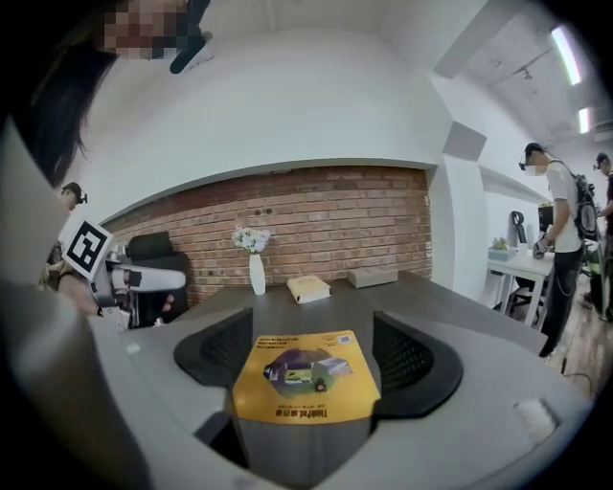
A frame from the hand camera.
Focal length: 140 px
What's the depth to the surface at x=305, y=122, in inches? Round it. 25 inches
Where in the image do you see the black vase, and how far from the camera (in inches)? can't see any black vase
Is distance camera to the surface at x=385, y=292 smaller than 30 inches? yep
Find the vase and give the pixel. x=257, y=272
